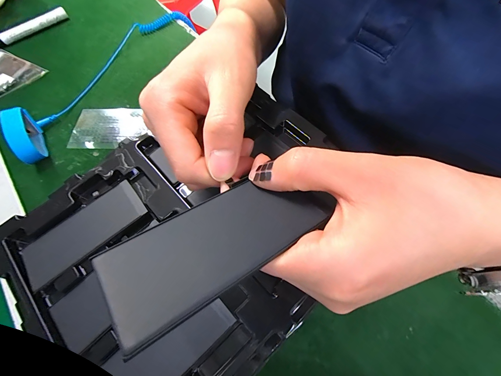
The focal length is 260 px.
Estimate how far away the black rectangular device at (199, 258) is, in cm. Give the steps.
Edge pixels: (118, 340), (330, 195)
Real span ≈ 11.4 cm
Span in the image = √((330 − 118)² + (340 − 195)²) = 257 px
Depth = focal length × real span ÷ span in the image = 260 × 11.4 ÷ 257 = 11.5 cm
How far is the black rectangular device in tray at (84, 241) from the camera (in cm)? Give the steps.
Edge pixels: (27, 273), (137, 195)
Real span ≈ 11.4 cm
Span in the image = √((137 − 27)² + (273 − 195)²) = 135 px
Depth = focal length × real span ÷ span in the image = 260 × 11.4 ÷ 135 = 22.0 cm
